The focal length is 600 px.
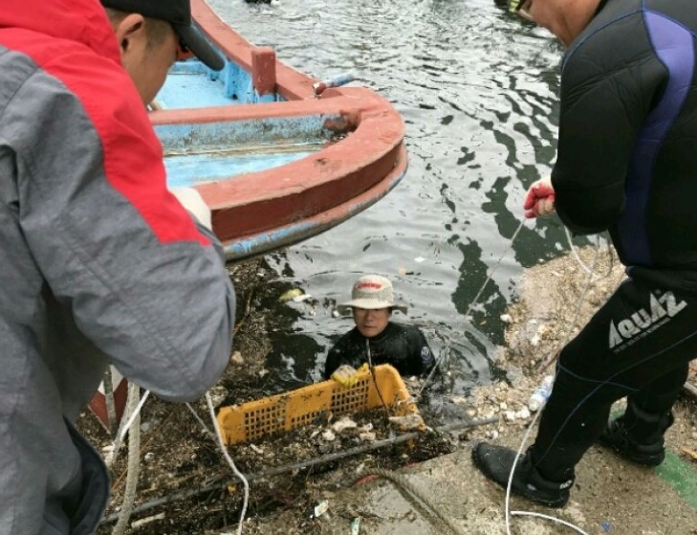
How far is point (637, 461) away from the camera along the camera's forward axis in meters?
3.12

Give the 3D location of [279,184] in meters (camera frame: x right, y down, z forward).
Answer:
(-0.33, -0.40, 2.87)

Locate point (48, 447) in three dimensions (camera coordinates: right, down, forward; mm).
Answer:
(-587, 351, 1164)

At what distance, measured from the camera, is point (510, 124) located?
869 centimetres

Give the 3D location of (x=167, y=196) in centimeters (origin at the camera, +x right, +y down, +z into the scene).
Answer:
(-31, -12, 101)

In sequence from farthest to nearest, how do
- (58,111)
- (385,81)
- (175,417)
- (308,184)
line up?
1. (385,81)
2. (175,417)
3. (308,184)
4. (58,111)

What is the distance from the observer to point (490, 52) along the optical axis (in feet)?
39.2

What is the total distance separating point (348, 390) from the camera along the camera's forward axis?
3.54 metres

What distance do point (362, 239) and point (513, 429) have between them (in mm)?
2979

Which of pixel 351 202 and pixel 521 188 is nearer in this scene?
pixel 351 202

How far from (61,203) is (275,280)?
4763 millimetres

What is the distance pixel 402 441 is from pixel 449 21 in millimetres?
12574

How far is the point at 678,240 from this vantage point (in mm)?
2053

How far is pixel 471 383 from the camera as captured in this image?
4.52 m

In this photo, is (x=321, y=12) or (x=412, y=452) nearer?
(x=412, y=452)

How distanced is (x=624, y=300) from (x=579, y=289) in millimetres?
3241

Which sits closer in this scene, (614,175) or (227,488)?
(614,175)

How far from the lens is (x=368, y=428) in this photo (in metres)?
3.51

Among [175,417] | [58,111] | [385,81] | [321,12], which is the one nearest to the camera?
[58,111]

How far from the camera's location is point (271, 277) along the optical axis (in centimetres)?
568

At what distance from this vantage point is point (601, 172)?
1.88 meters

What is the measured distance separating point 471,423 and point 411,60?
8807 millimetres

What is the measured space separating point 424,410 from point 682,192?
8.21 feet
